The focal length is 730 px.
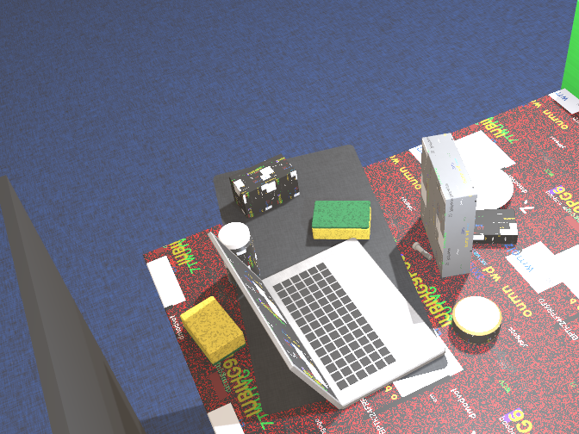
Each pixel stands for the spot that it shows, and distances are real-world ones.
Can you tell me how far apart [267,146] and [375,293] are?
148.6 cm

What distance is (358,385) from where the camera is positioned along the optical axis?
4.036 ft

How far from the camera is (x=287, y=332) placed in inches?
48.38

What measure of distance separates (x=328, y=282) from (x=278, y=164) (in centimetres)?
30.3

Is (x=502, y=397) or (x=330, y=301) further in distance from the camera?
(x=330, y=301)

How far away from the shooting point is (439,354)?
1.25m

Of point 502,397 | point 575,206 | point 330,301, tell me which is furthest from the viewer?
point 575,206

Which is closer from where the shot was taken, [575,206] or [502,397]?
[502,397]

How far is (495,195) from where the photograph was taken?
150.9 cm

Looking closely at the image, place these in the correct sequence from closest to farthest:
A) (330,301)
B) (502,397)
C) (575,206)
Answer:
(502,397) < (330,301) < (575,206)

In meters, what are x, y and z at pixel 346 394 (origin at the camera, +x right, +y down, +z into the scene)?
(0.096, 0.299, 1.221)

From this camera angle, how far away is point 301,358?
117.4cm

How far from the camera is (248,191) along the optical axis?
59.21 inches

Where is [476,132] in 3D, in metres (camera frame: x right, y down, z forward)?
(0.427, -0.194, 1.658)

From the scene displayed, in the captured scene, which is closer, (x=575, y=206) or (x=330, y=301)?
(x=330, y=301)

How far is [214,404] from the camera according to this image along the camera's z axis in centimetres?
125.2

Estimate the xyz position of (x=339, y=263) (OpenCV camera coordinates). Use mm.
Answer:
(98, 90, 1421)

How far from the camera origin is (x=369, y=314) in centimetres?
132.8

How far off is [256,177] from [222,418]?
520 mm

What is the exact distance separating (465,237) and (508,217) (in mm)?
176

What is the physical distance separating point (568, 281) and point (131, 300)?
4.666 ft

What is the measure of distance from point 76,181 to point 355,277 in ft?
5.48

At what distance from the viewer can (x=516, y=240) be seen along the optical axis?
55.53 inches
